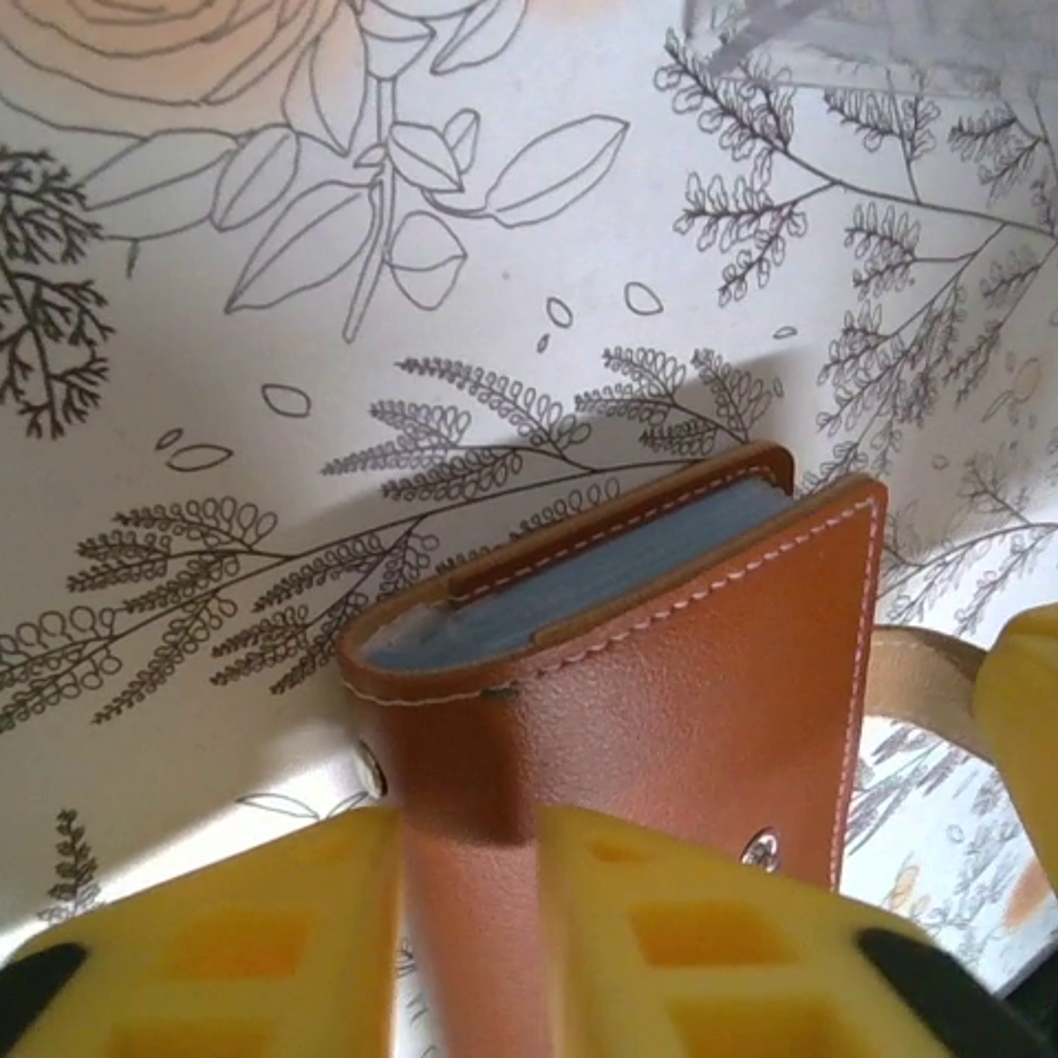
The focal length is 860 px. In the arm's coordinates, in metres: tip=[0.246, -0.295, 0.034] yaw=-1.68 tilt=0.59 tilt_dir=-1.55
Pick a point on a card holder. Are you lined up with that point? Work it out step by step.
Card holder: at (651, 662)
Where the gripper would land: (471, 844)
Error right in the picture ≈ 0.021 m
Error up in the picture ≈ 0.018 m
Picture right, in the arm's axes = (cos(yaw), sin(yaw)) = (cos(-1.68), sin(-1.68)) = (-0.109, -0.994)
Picture up, in the arm's axes = (-sin(yaw), cos(yaw)) = (0.994, -0.109)
Move = error right * picture right + error up * picture up = 0.021 * (-0.109, -0.994) + 0.018 * (0.994, -0.109) = (0.016, -0.023) m
Target = tip + move = (0.246, -0.295) + (0.016, -0.023) = (0.262, -0.318) m
Distance to move = sqrt(0.016^2 + (-0.023)^2) = 0.028 m
Lined up (within 0.02 m)? 0.028 >= 0.02, so no
